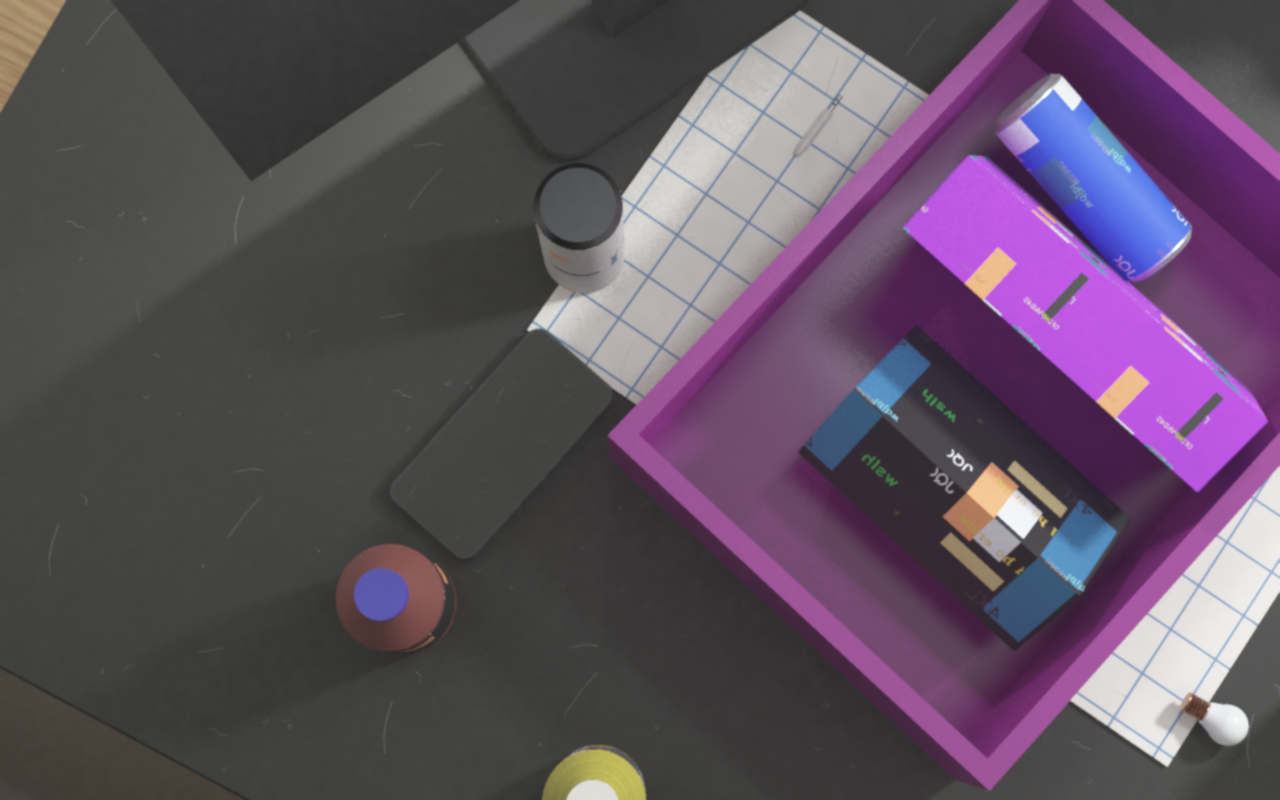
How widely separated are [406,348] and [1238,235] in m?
0.550

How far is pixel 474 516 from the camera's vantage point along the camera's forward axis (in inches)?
48.62

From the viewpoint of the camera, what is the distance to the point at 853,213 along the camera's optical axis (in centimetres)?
118.6

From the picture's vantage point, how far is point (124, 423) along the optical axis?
1.255 metres

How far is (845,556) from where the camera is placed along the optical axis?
1239 mm

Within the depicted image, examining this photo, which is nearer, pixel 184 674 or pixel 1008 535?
pixel 1008 535

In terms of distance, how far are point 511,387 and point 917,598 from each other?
29.4 centimetres

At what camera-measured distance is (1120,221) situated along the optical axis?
3.897 ft

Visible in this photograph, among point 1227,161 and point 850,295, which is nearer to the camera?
point 1227,161

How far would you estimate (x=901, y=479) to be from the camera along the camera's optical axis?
1.156m

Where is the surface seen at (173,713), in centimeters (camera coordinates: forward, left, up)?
(122.8, 29.7, -20.0)

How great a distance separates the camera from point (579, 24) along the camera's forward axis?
50.42 inches

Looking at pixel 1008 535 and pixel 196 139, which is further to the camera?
pixel 196 139

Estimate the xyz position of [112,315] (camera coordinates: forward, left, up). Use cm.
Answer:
(126.5, 34.6, 5.5)

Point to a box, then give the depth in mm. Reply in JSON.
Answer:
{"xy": [966, 488], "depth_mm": 1138}

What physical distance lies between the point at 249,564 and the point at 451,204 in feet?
0.884

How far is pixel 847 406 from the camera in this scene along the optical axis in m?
1.152

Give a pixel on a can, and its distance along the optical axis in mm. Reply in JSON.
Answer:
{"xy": [580, 226], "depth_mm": 1134}

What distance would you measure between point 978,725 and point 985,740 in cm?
6.4
